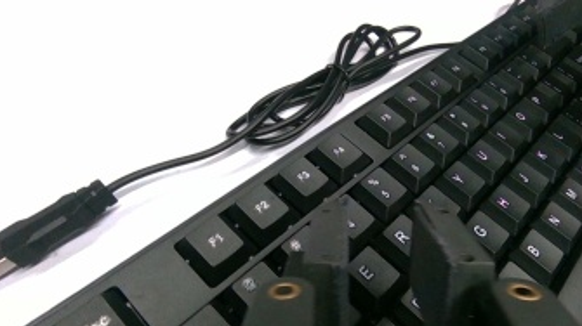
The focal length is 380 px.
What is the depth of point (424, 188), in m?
0.149
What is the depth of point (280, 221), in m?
0.125
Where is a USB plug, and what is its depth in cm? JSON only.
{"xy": [39, 233], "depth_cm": 12.1}
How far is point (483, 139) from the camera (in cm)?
16.5
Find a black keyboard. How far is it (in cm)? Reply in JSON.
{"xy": [502, 137], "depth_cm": 16.7}
